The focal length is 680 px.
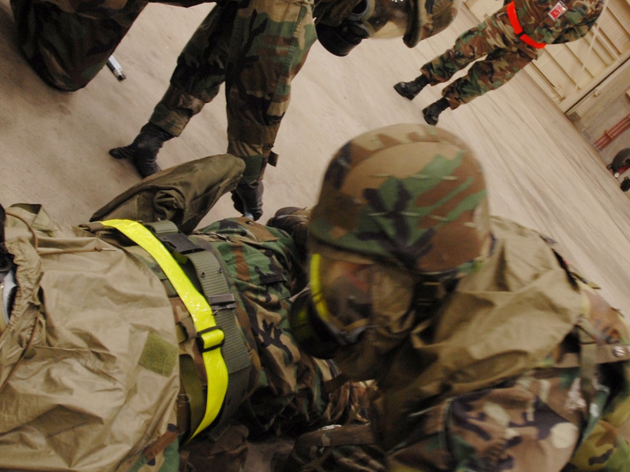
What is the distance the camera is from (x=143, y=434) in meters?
1.35

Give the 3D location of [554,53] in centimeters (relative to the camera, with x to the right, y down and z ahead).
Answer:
(399, -304, 1091)

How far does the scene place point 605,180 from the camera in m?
8.29

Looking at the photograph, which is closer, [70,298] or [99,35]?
[70,298]

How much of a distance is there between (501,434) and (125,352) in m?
0.70

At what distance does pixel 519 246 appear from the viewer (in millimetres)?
1399

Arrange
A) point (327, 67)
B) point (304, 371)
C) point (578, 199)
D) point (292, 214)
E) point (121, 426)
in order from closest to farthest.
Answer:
point (121, 426) → point (304, 371) → point (292, 214) → point (327, 67) → point (578, 199)

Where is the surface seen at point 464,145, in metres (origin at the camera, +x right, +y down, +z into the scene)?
(0.29, -0.18, 1.30)

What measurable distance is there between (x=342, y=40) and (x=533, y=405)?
1623 mm

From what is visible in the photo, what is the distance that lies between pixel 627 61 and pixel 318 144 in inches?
389

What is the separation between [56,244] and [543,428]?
3.29 ft

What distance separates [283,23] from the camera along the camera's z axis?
2.01 metres

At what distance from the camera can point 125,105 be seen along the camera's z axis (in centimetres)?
270

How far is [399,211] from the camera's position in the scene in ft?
4.07

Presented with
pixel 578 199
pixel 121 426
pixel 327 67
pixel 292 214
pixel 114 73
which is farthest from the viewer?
pixel 578 199

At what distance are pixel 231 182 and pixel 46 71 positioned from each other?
0.79m

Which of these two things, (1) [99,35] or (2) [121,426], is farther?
(1) [99,35]

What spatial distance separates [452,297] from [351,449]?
679 mm

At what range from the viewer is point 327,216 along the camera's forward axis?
4.39 ft

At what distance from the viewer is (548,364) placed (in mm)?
1229

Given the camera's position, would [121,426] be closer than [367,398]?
Yes

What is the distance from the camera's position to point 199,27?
2.41 meters

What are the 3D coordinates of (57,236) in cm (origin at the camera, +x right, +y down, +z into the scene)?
(-52, 0, 145)
